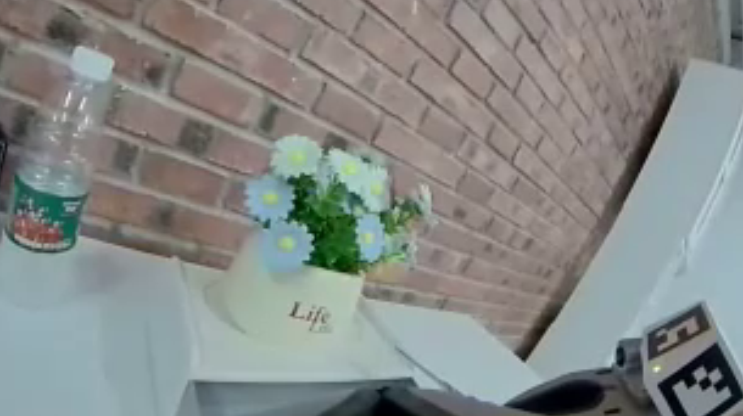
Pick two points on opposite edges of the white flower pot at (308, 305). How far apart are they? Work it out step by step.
Real span ≈ 12.2 cm
Opposite edges: (228, 272), (350, 325)
Span in the image = √((350 − 228)² + (325 − 272)²) = 133 px
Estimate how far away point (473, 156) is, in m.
0.734
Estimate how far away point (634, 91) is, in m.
1.031
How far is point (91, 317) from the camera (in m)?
0.294
